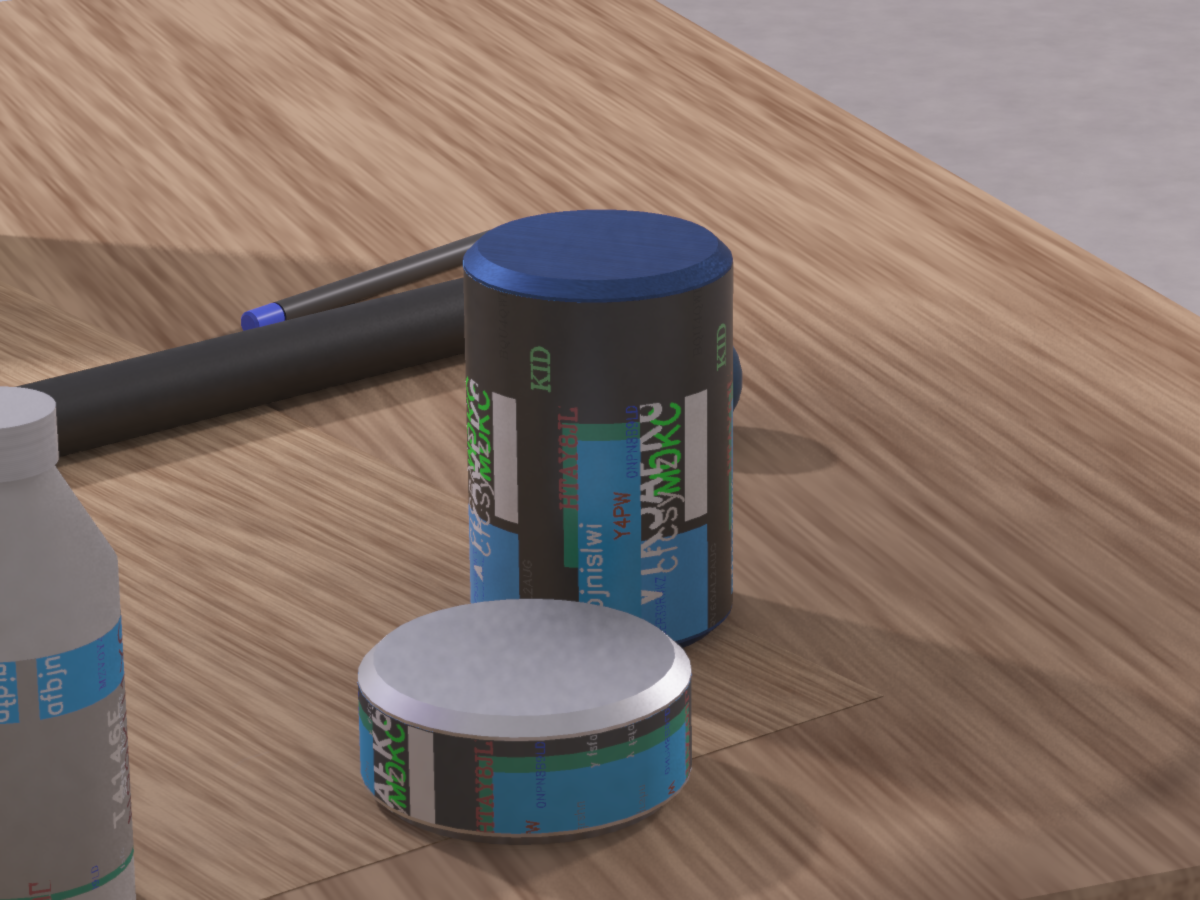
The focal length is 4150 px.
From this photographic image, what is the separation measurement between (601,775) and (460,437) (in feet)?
1.004

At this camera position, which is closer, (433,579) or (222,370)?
(433,579)

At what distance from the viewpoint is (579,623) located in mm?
1076

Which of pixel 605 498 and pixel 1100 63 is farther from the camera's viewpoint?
pixel 1100 63

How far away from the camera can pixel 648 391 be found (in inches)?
43.85

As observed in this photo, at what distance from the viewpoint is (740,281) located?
57.79 inches

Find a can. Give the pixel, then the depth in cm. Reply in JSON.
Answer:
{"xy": [525, 721], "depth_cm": 101.9}

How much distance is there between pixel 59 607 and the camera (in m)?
0.949

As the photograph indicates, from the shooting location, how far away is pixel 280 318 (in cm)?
141.8

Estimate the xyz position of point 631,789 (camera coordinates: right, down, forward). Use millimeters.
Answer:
(8, 85, 1033)

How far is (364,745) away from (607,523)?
11.1cm

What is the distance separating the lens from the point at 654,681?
103.9 centimetres

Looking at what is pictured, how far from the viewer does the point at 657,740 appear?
1036mm

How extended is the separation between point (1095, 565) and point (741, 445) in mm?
145

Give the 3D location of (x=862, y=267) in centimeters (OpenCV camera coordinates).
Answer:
(9.4, -6.5, 148.2)

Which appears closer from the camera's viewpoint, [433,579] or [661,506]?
[661,506]

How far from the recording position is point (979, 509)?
1.251 metres

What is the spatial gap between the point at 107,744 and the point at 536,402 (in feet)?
0.637
